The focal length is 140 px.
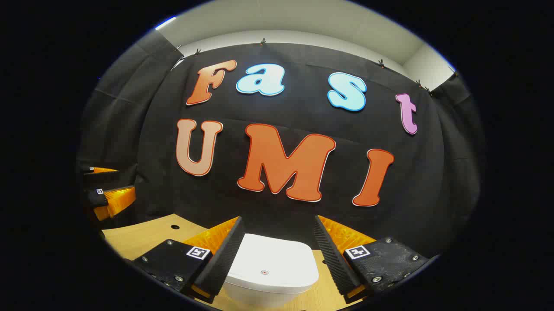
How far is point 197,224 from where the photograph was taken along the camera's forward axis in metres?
0.626

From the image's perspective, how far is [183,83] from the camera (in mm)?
598

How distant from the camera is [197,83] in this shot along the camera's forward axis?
0.592m

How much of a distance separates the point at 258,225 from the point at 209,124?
0.594m

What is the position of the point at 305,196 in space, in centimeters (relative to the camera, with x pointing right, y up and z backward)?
(11.1, -17.4, -53.7)

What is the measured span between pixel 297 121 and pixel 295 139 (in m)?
0.086

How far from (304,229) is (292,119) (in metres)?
0.555

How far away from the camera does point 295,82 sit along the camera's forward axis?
1.732 feet

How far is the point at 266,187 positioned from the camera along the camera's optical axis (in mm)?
562

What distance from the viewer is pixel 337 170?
515 millimetres

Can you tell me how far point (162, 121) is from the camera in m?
0.565

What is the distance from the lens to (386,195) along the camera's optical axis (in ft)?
1.568

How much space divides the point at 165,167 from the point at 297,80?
86.6 centimetres

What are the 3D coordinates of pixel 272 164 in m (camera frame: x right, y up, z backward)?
(-0.024, -0.026, -0.555)
